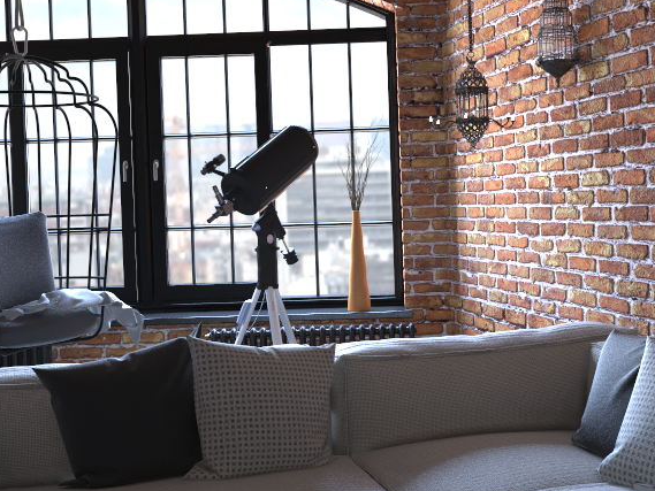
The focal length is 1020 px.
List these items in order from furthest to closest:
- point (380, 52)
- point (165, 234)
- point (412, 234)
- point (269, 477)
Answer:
1. point (380, 52)
2. point (165, 234)
3. point (412, 234)
4. point (269, 477)

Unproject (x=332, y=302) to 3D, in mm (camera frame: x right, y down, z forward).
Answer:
(27, 316, 5632)

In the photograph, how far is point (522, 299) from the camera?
4498 millimetres

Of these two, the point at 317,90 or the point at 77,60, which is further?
the point at 317,90

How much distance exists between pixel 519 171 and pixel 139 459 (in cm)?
238

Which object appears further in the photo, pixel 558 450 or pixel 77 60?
pixel 77 60

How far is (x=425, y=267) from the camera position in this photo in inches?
212

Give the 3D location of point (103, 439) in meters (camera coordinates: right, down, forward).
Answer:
(-0.58, 0.50, 2.68)

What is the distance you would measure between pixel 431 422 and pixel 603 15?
1662mm

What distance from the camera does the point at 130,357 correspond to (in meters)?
2.81

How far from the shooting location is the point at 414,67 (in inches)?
210

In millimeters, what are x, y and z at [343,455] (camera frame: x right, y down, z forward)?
(48, 616, 3009)

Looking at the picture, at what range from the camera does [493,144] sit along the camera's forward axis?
186 inches

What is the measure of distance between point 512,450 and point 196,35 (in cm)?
360

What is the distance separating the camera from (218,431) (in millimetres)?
2703

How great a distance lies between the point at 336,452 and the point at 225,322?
2350 millimetres

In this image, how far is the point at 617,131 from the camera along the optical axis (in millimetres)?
3630

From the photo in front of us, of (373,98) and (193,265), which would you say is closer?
(193,265)

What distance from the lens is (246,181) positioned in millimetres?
4438

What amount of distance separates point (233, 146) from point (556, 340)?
133 ft

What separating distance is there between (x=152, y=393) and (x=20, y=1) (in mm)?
2038

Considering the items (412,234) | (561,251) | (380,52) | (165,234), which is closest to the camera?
(561,251)

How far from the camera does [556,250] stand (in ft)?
13.6
